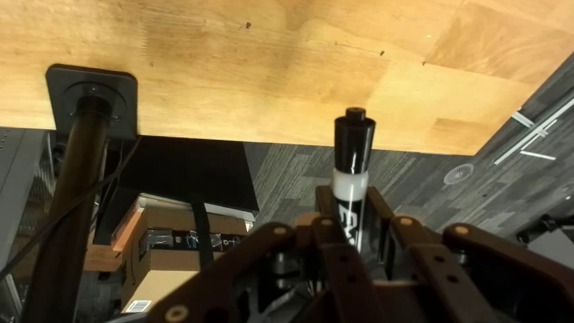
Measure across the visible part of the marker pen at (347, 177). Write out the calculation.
Actual span ~ 1.6 cm
Edge pixels: (332, 176), (367, 180)
Span in the image = sqrt((367 - 332)**2 + (180 - 176)**2) = 35 px
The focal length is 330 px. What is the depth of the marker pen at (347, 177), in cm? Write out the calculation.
Depth = focal length * actual span / span in the image = 330 * 1.6 / 35 = 15.1 cm
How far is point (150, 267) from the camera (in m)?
0.855
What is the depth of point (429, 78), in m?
0.427
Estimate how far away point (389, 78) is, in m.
0.410
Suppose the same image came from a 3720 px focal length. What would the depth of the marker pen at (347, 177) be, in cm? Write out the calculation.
Depth = focal length * actual span / span in the image = 3720 * 1.6 / 35 = 170.1 cm
